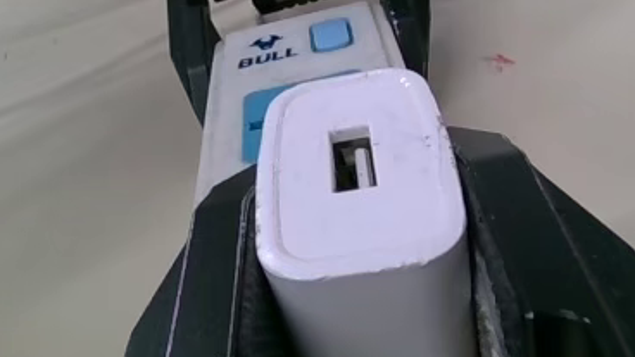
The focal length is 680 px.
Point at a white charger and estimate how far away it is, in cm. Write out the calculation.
Pixel: (363, 221)
Edges: (274, 292), (468, 268)
Apparent size = sqrt((468 - 274)**2 + (292 - 268)**2) = 195 px
Real size ~ 2.0 cm
Distance from the camera = focal length * real size / apparent size = 680 * 2.0 / 195 = 7.0 cm
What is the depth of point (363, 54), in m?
0.18
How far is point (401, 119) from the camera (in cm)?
8.6
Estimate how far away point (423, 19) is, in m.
0.21
